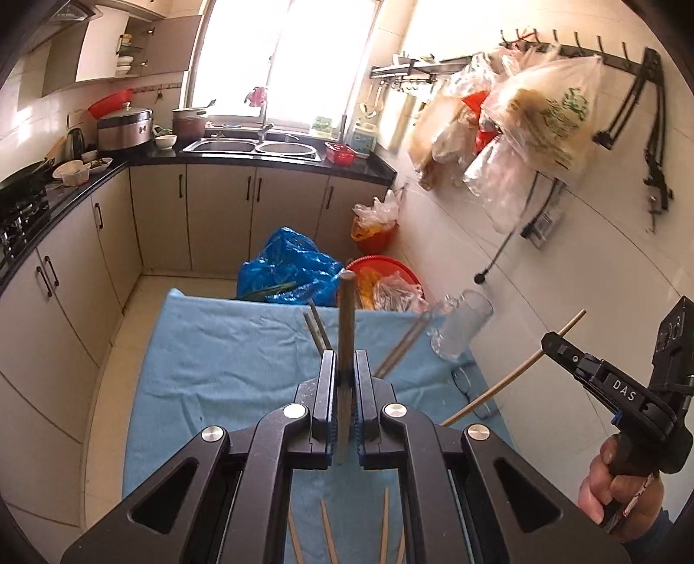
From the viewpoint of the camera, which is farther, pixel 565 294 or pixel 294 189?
pixel 294 189

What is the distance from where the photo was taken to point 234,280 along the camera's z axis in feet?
5.142

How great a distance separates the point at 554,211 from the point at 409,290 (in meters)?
0.595

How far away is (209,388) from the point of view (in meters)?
0.374

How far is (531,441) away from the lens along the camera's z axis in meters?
0.474

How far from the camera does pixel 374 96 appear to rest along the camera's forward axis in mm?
1359

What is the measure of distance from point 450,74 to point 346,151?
27.31 inches

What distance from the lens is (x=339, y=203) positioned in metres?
1.375

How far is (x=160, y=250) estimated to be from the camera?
4.303 feet

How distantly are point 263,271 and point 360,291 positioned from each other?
35.7 centimetres

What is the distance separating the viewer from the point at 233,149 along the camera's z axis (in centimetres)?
121.1

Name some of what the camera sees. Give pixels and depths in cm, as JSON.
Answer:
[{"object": "red basin", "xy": [384, 270], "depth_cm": 102.2}, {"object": "blue bag", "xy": [291, 269], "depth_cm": 86.6}, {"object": "blue cloth", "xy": [217, 360], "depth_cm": 41.7}, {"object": "dark wooden chopstick", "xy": [346, 317], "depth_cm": 10.5}]

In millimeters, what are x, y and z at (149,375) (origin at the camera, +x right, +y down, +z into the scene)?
(-331, 145, 345)

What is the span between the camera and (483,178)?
567 millimetres

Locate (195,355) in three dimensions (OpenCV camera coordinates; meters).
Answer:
(-0.265, 0.117, 0.408)

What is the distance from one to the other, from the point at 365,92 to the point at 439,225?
113.1 cm

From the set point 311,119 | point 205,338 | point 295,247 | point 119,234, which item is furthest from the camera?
point 311,119

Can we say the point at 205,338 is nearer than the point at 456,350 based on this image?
Yes
